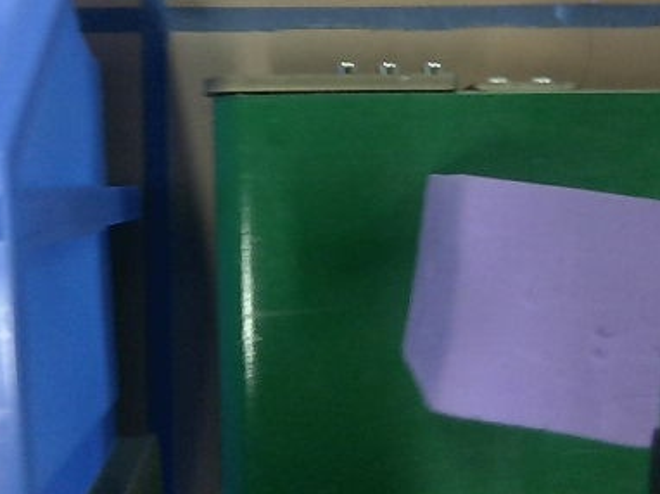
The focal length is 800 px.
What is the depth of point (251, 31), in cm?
32.3
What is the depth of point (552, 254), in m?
0.25
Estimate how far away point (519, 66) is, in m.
0.32
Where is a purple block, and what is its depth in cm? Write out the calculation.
Position in the image: (548, 306)
Edge pixels: (525, 427), (562, 186)
Span in pixels = sqrt((562 - 525)**2 + (427 - 186)**2) = 244 px
True span ~ 7.6 cm
Distance from the camera = focal length * true span / span in pixels = 800 * 7.6 / 244 = 24.9 cm
